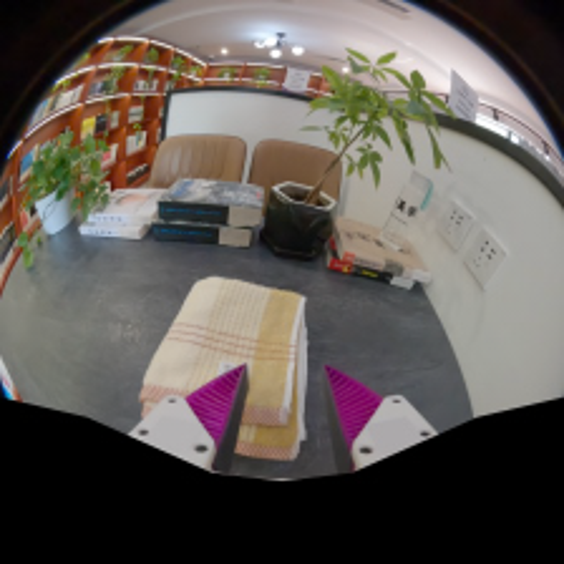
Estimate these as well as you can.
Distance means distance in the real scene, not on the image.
**Question:** How far is the spot at [134, 305] to the spot at [371, 419]?
**Answer:** 12.9 inches

**Question:** Estimate how far from the lens the spot at [207, 348] is.
**Answer:** 8.7 inches

**Question:** What's the camera depth reading for the spot at [263, 265]?
**Answer:** 15.7 inches

**Question:** For this image, determine the depth of the spot at [202, 313].
**Answer:** 9.5 inches

**Question:** Is the spot at [391, 331] more remote from the camera than the spot at [134, 305]?
**Answer:** yes

**Question:** Guess how far the spot at [467, 258] is from the lens.
**Answer:** 12.6 inches

**Question:** how far away is the spot at [371, 419] from the camera in this shot
**Answer:** 3.2 inches

**Question:** The spot at [391, 331] to the spot at [207, 348], how far?
**Answer:** 11.6 inches

